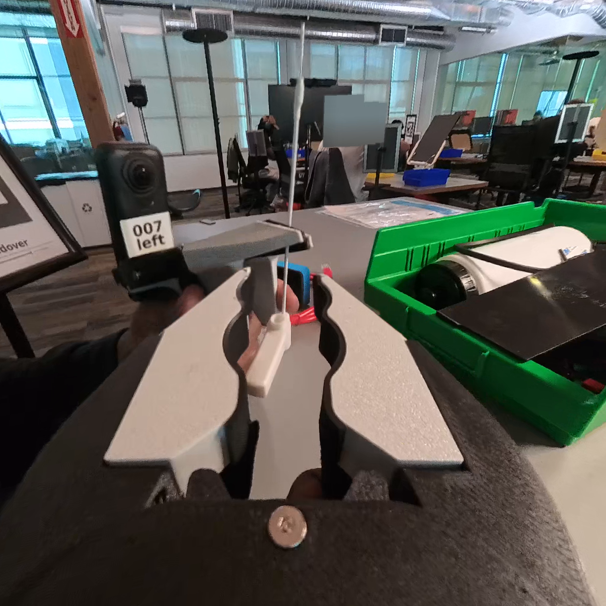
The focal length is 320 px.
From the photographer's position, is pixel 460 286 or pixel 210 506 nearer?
pixel 210 506

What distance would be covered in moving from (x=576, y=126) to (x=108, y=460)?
13.787 feet

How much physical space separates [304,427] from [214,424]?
18.1 cm

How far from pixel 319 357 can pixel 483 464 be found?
0.810 feet

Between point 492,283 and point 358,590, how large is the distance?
1.063 ft

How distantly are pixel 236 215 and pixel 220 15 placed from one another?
2637 mm

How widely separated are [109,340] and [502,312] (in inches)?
12.48

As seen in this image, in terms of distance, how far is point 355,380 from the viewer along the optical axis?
0.08 m

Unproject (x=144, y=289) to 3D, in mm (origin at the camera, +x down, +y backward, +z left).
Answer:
(-9, -211, 106)

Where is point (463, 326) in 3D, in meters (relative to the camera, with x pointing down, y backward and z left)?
(0.018, -0.255, -0.123)

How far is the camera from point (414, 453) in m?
0.07

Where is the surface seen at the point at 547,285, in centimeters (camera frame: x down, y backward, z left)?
(-1.4, -28.1, -20.4)

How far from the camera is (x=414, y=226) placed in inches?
13.53

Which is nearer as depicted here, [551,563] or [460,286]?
[551,563]

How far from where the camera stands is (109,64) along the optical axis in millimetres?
4607

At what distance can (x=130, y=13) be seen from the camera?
4680 millimetres

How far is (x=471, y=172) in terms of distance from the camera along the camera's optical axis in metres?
4.71

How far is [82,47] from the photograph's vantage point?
2.20 meters

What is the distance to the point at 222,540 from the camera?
48mm

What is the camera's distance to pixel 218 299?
4.34 inches
